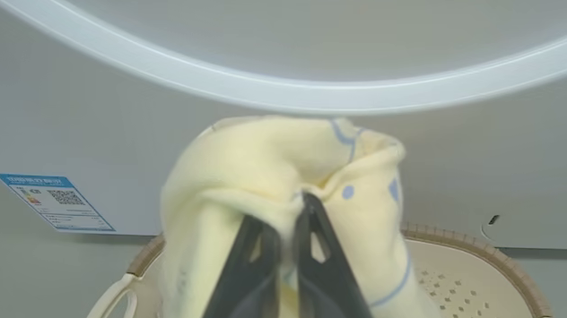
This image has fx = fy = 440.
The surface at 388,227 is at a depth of 10.4 centimeters.
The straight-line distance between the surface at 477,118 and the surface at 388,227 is 19.4 centimeters.
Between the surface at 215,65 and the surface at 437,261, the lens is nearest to the surface at 215,65.
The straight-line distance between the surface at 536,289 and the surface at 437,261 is 6.8 centimeters.
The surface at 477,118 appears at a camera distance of 26.8 centimeters.
